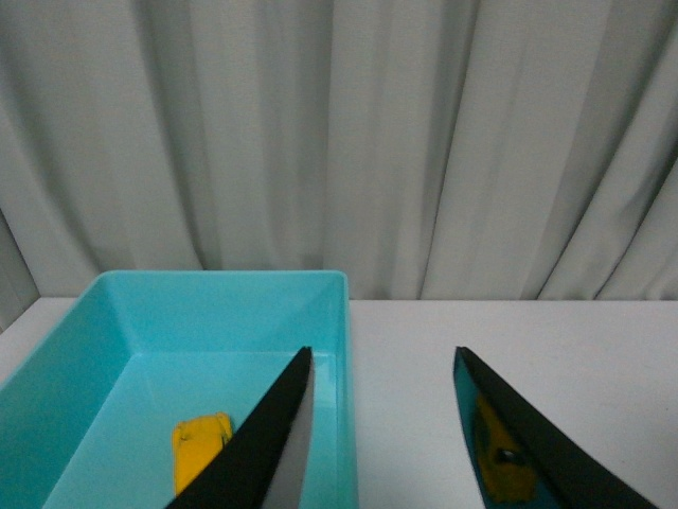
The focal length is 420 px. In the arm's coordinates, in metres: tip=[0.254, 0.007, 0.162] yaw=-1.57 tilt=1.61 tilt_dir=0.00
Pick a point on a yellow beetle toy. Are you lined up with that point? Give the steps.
Yellow beetle toy: pixel (201, 451)
Where the gripper would land if lowered vertically: below the picture
Error right in the picture ≈ -0.106 m
Error up in the picture ≈ 0.133 m
Picture right, in the arm's axes = (cos(yaw), sin(yaw)) = (cos(-1.57), sin(-1.57)) = (0.001, -1.000)
Picture up, in the arm's axes = (-sin(yaw), cos(yaw)) = (1.000, 0.001)
Move = error right × picture right + error up × picture up = -0.106 × (0.001, -1.000) + 0.133 × (1.000, 0.001) = (0.133, 0.106) m
New position = tip + move = (0.254, 0.007) + (0.133, 0.106) = (0.387, 0.113) m
Length of the move = √(0.133² + 0.106²) = 0.170 m
Lined up (within 0.02 m)? 0.170 ≥ 0.02, so no
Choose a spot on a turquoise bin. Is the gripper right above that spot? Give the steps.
Turquoise bin: pixel (342, 318)
Where the gripper would land if lowered vertically: below the picture
Error right in the picture ≈ -0.001 m
Error up in the picture ≈ 0.223 m
Picture right, in the arm's axes = (cos(yaw), sin(yaw)) = (cos(-1.57), sin(-1.57)) = (0.001, -1.000)
Picture up, in the arm's axes = (-sin(yaw), cos(yaw)) = (1.000, 0.001)
Move = error right × picture right + error up × picture up = -0.001 × (0.001, -1.000) + 0.223 × (1.000, 0.001) = (0.223, 0.001) m
New position = tip + move = (0.254, 0.007) + (0.223, 0.001) = (0.477, 0.008) m
Length of the move = √(0.223² + 0.001²) = 0.223 m
Lined up (within 0.02 m)? 0.223 ≥ 0.02, so no
